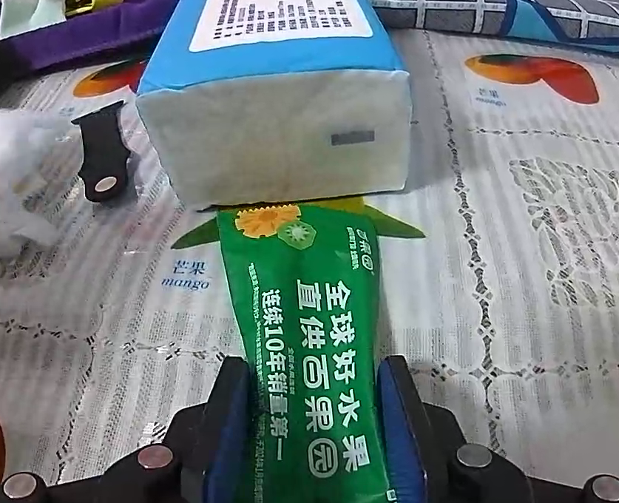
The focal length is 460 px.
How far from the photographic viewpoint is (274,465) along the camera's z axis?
10.1 cm

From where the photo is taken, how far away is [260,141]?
0.149 m

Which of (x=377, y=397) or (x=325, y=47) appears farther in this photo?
(x=325, y=47)

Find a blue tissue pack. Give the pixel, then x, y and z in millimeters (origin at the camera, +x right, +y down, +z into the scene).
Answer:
(282, 84), at (-8, -51, 133)

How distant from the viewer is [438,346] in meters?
0.128

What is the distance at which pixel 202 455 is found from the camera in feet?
0.256

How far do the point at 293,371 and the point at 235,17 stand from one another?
0.132 meters

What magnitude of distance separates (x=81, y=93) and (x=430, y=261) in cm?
24.1

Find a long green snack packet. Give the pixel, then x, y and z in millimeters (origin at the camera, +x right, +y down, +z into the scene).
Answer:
(325,381), at (4, 34, 115)

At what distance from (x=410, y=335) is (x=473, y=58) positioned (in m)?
0.190

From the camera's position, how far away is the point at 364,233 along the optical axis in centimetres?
14.8

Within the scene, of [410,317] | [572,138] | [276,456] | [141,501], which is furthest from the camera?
[572,138]

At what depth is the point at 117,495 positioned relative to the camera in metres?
0.063

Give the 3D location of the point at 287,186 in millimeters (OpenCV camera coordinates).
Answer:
(-8, -24, 166)

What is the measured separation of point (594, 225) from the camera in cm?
15.4

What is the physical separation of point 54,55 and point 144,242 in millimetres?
215

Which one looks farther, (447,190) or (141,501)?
(447,190)

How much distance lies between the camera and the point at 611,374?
114mm

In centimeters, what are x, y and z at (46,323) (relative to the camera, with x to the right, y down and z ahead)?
(-9.4, 2.6, 14.2)
